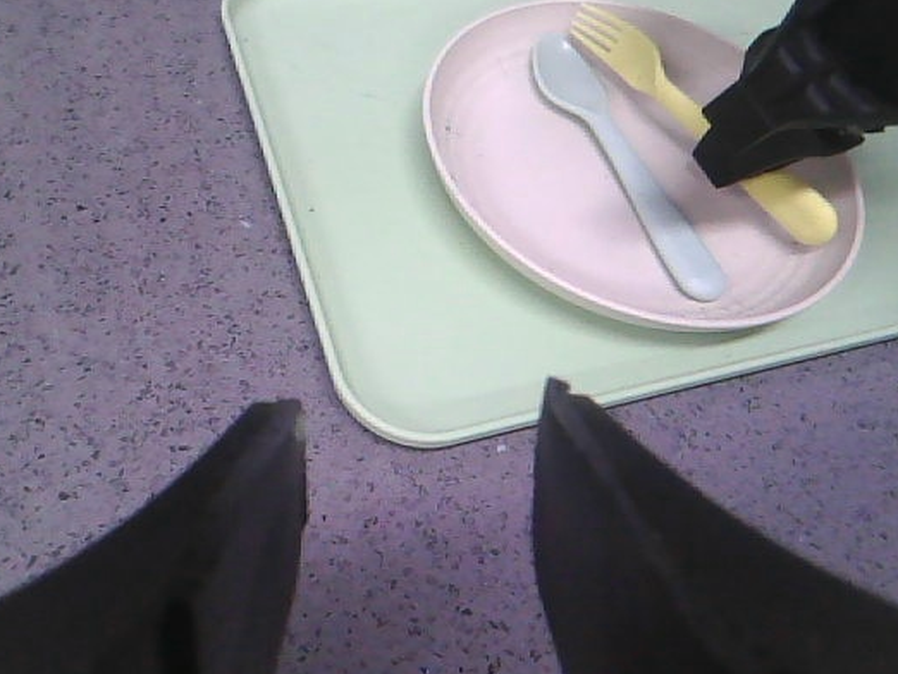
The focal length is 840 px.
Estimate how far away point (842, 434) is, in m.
0.330
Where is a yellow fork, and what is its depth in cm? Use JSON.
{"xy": [615, 40], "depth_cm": 42.0}
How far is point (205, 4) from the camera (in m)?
0.423
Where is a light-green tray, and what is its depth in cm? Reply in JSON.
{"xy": [442, 344], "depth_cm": 32.1}
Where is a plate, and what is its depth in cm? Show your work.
Pixel: (523, 169)
Edge pixels: (436, 64), (847, 269)
Size in pixels = √((847 - 436)² + (269 - 64)²) = 459 px
Real size ≈ 19.3 cm
Depth = focal length · real size / size in pixels = 840 · 19.3 / 459 = 35.3 cm
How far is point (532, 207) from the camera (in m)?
0.369
